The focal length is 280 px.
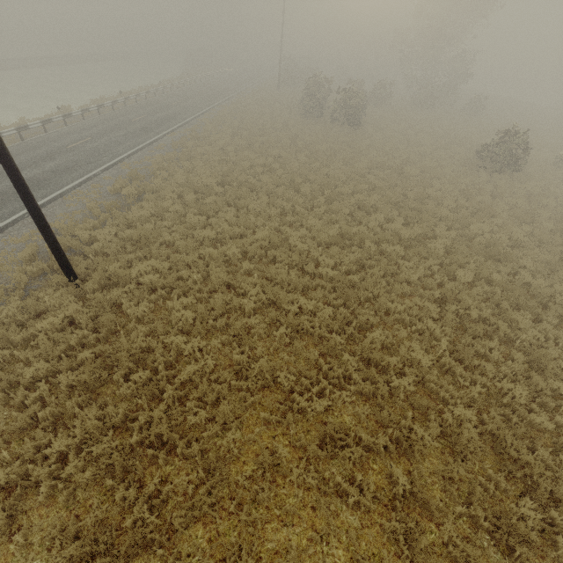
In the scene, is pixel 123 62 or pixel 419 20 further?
pixel 123 62

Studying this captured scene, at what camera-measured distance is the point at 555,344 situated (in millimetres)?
8523

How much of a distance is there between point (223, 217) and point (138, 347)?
726 centimetres

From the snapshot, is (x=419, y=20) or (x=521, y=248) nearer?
(x=521, y=248)

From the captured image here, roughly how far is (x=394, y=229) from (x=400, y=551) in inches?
409

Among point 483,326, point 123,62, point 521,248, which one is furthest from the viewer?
point 123,62

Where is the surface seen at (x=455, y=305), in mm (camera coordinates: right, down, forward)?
(5458, 760, 8844)

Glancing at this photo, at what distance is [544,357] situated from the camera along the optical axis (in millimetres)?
7582

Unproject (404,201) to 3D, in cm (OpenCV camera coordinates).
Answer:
(627, -407, 1438)

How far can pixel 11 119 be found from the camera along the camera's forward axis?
24656 mm

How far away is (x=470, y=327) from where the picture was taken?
8.60 meters

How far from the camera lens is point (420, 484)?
201 inches

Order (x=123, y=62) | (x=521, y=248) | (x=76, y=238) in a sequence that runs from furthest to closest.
(x=123, y=62)
(x=521, y=248)
(x=76, y=238)

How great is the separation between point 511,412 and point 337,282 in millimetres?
5472

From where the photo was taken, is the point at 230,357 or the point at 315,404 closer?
the point at 315,404

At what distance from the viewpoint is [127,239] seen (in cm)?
1098

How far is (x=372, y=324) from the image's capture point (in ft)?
28.1
